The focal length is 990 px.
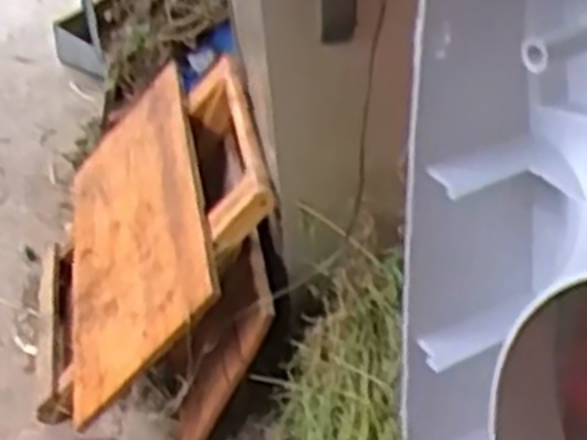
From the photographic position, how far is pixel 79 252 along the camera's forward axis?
1.834m

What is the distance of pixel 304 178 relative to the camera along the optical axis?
4.651ft

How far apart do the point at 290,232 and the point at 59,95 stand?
125.9cm

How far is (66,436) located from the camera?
1.679 metres

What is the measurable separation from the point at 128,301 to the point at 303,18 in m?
0.558

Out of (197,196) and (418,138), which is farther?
(197,196)

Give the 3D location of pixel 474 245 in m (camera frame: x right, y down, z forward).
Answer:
(0.087, 0.012, 0.480)

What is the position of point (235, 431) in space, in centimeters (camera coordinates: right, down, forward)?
(-9.5, 34.6, 162.4)

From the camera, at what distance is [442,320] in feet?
1.610

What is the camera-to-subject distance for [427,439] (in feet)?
1.729

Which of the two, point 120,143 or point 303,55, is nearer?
point 303,55

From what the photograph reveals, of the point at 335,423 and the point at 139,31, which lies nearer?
the point at 335,423

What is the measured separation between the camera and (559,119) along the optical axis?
0.430 m

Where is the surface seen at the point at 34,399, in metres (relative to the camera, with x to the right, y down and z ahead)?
(-0.451, 0.312, 1.715)

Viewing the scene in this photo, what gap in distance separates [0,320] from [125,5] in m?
0.711

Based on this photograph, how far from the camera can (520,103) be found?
1.436 ft

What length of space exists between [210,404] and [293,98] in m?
0.524

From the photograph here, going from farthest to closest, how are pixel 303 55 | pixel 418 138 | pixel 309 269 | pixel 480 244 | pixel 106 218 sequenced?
pixel 106 218 > pixel 309 269 > pixel 303 55 > pixel 480 244 > pixel 418 138

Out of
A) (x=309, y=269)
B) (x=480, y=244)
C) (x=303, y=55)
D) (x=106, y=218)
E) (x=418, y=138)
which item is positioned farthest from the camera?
(x=106, y=218)

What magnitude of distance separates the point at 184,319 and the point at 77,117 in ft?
4.063

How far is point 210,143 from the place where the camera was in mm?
1793

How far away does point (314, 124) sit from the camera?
1362 millimetres

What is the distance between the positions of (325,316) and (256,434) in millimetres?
255
